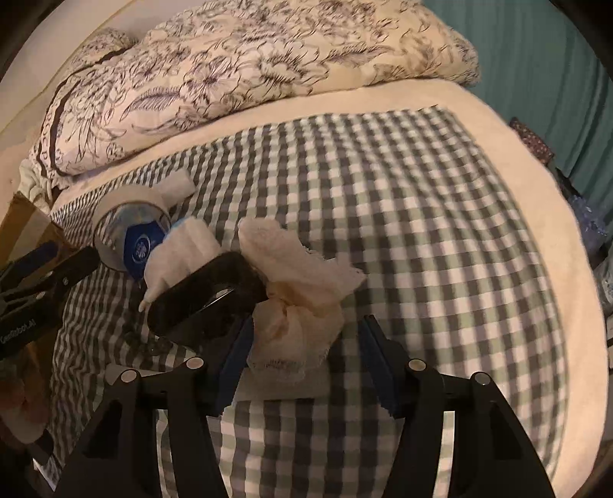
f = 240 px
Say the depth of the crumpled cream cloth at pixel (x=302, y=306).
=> Its depth is about 115mm.
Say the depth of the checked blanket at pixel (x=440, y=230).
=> Its depth is about 149mm.
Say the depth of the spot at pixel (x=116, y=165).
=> Its depth is about 353mm.
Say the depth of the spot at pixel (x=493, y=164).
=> Its depth is about 163mm.
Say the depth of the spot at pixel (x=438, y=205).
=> Its depth is about 159mm.
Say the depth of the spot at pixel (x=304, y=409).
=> Its depth is about 116mm.
